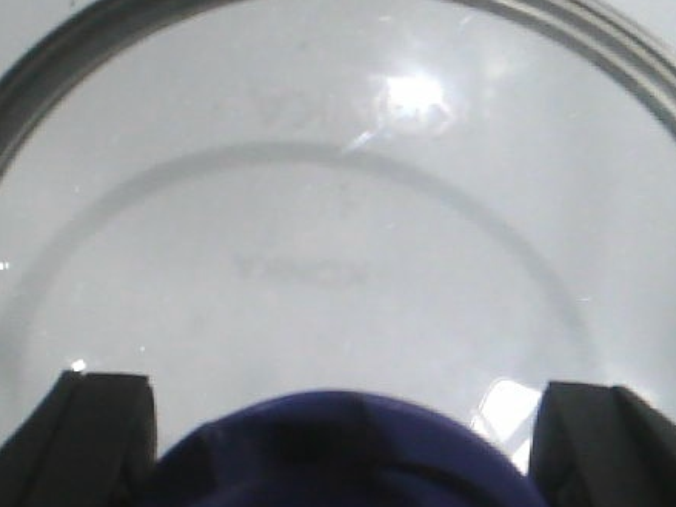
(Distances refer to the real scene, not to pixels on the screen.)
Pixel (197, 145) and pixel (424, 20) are 6 cm apart.
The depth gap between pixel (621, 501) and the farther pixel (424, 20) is 10 cm.
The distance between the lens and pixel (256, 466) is 10 cm.
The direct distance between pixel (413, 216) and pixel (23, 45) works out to 11 cm.
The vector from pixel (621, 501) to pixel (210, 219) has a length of 13 cm.
